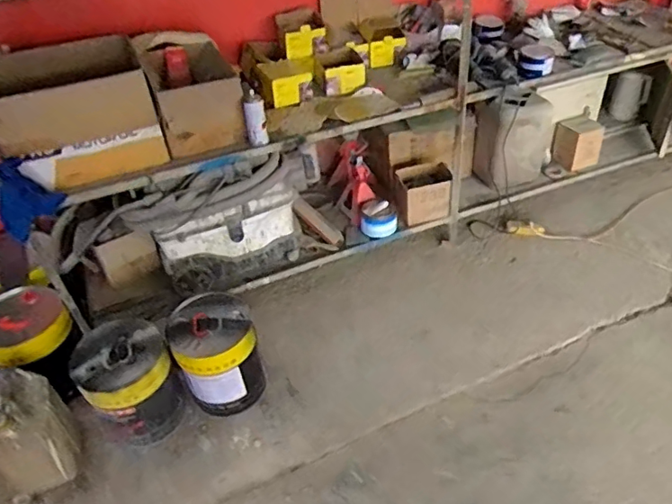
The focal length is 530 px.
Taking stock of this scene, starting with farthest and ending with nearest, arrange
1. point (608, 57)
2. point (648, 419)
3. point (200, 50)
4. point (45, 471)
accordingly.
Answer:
1. point (608, 57)
2. point (200, 50)
3. point (648, 419)
4. point (45, 471)

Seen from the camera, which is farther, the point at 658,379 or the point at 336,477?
the point at 658,379

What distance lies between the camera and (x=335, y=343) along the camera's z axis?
77.13 inches

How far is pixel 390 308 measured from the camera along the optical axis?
2.017 metres

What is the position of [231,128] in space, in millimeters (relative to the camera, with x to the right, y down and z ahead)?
(-324, -385, 1679)

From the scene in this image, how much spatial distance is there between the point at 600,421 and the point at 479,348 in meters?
0.462

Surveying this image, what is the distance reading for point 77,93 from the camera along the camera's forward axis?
58.22 inches

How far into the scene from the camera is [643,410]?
1720 millimetres

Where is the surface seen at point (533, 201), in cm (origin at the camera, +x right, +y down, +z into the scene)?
(94.2, -24.2, 250.8)

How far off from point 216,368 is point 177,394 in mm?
213

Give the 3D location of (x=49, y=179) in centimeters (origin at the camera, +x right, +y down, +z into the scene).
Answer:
(-77.6, -19.6, 147.9)

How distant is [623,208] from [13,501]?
268.3 cm

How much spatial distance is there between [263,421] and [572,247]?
153.8 cm

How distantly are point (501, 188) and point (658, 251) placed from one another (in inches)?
29.12

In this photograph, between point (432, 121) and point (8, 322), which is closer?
point (8, 322)

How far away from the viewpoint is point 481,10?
2.373 meters

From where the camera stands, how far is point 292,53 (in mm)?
2047

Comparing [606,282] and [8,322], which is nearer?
[8,322]

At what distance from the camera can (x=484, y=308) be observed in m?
2.169

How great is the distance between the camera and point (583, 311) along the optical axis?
6.892 ft

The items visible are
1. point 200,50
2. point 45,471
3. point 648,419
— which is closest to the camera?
point 45,471

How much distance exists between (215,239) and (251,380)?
0.510m

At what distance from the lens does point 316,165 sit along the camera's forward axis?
101.70 inches
